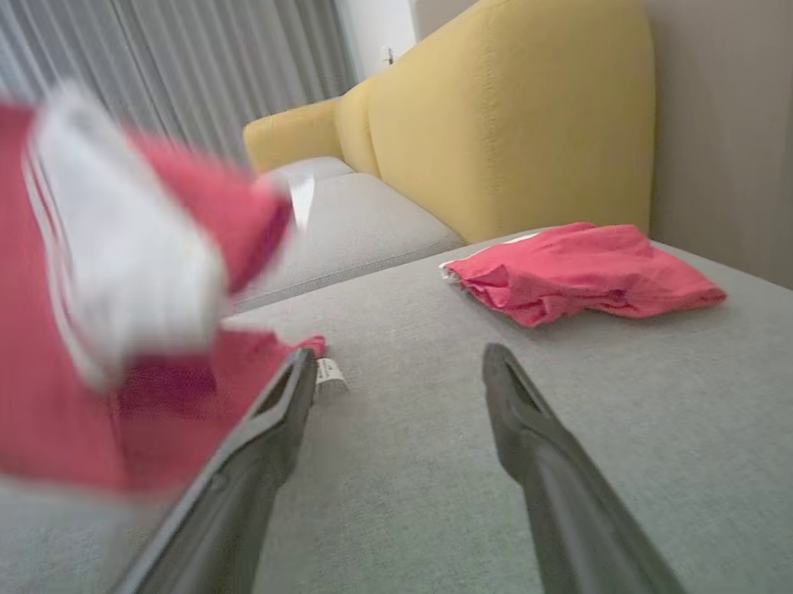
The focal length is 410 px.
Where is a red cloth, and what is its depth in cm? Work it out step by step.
Location: (586, 272)
Edge pixels: (454, 282), (687, 264)
Size in pixels = √((687 − 454)² + (282 − 264)²) = 234 px
True size ≈ 18.1 cm
Depth = focal length × true size ÷ size in pixels = 410 × 18.1 ÷ 234 = 31.7 cm
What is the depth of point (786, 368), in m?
0.248
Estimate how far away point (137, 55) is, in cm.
296.9
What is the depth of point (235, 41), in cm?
306.9
